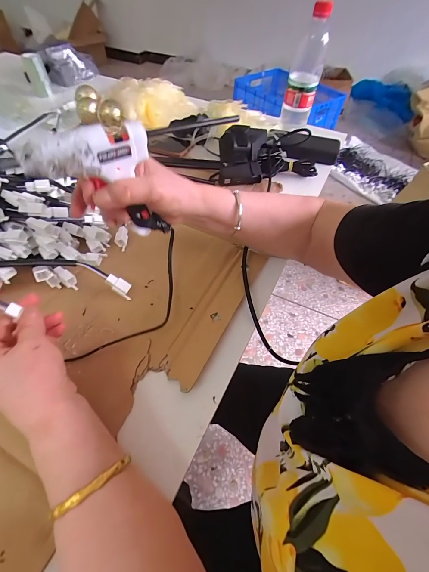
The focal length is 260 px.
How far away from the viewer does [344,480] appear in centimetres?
16.7

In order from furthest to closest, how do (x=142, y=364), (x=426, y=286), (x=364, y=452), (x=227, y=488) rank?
(x=227, y=488) → (x=142, y=364) → (x=426, y=286) → (x=364, y=452)

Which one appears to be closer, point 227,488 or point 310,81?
point 310,81

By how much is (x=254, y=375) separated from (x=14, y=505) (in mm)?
409

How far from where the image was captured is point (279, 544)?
177mm

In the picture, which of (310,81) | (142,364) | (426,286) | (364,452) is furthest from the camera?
(310,81)

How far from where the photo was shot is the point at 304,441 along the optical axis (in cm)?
21.2

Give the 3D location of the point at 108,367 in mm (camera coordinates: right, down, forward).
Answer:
(-117, 90, 289)

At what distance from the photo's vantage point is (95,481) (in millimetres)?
187

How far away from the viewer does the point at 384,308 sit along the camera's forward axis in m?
0.237

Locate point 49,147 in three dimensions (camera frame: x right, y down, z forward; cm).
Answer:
(-12.6, -10.6, 19.9)

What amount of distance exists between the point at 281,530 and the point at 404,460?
3.69 inches

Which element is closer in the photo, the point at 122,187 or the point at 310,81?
the point at 122,187

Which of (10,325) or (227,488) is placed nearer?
(10,325)

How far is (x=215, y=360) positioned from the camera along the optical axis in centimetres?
30.1

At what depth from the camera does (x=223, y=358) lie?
0.999ft

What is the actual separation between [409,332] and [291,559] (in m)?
0.171

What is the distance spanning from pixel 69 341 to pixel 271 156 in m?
0.482

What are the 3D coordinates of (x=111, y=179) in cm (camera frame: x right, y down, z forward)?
(-9.3, -9.6, 23.7)

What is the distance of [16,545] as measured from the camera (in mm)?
203

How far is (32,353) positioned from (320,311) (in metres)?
1.265

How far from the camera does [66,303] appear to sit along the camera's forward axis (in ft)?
1.089

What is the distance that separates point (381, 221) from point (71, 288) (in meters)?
0.424
